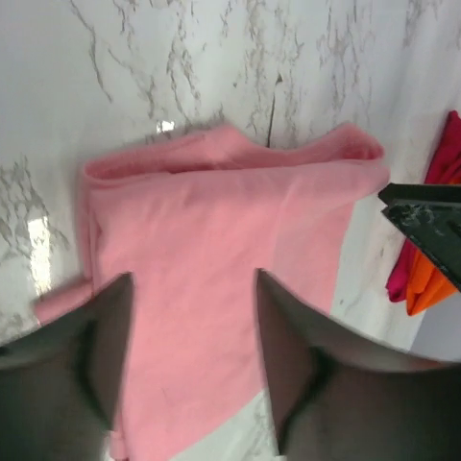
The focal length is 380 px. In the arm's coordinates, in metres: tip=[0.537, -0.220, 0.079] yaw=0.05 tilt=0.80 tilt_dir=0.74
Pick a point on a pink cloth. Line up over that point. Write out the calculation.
Pink cloth: pixel (196, 210)
Going straight down, the gripper lands at: (142, 246)
Offset right in the image ≈ 0.029 m
Offset up in the image ≈ 0.013 m
Image right, in the arm's axes = (cos(yaw), sin(yaw)) = (cos(0.05), sin(0.05)) = (0.999, 0.050)
Image up, in the arm's axes = (-sin(yaw), cos(yaw)) = (-0.050, 0.999)
Move = offset right × image right + offset up × image up = 0.029 × (0.999, 0.050) + 0.013 × (-0.050, 0.999) = (0.028, 0.014) m
Goal = tip + move = (0.537, -0.220) + (0.028, 0.014) = (0.565, -0.206) m
Distance to move = √(0.028² + 0.014²) = 0.031 m
Already lined up (within 0.02 m)? 0.031 ≥ 0.02, so no
